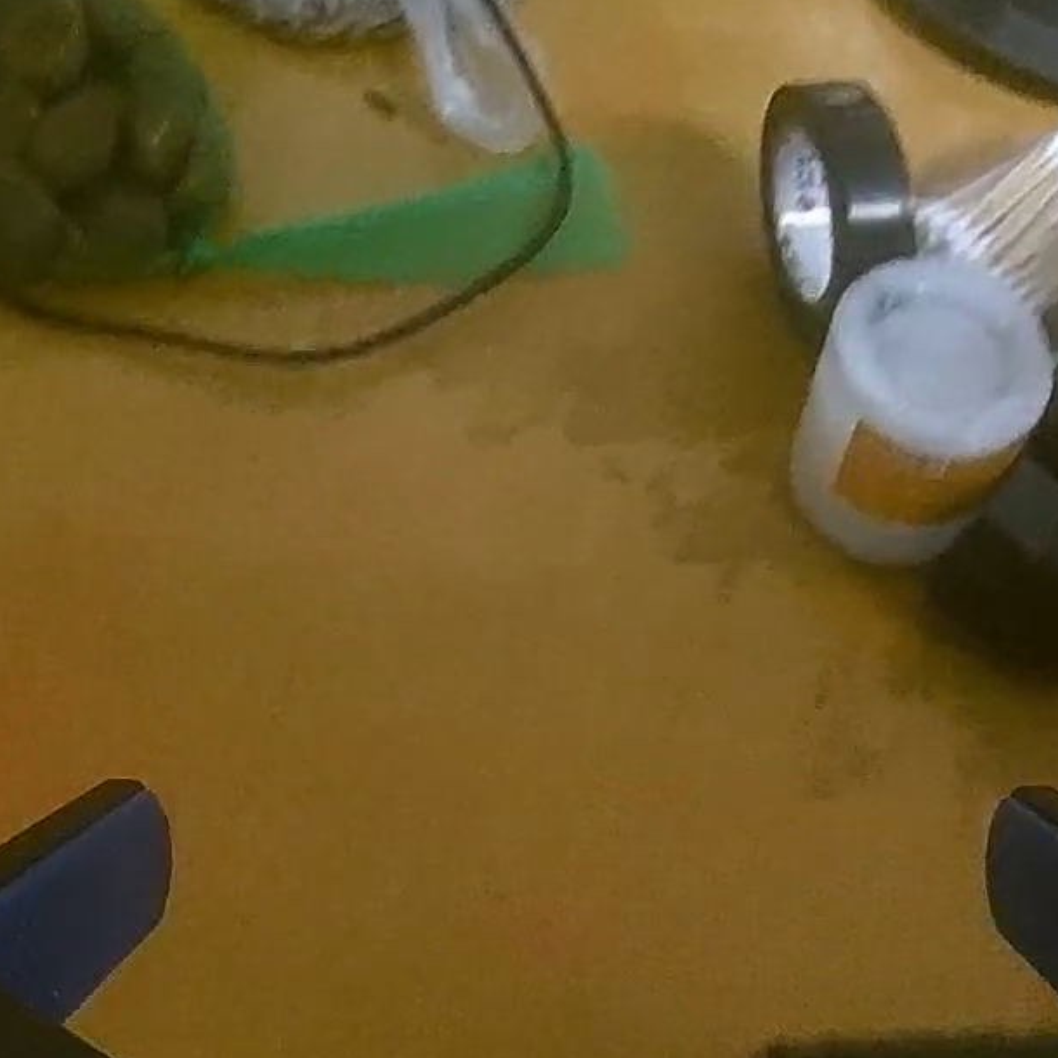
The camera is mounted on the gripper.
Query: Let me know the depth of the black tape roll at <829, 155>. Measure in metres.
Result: Close to 0.308 m.
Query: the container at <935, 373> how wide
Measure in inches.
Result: Just about 2.0 in.
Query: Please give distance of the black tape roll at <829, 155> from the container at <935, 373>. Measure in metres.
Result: Straight line: 0.063 m.
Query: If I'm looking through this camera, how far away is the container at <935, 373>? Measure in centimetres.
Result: About 28.8 cm from the camera.
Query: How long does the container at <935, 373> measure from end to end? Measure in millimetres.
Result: 77 mm.
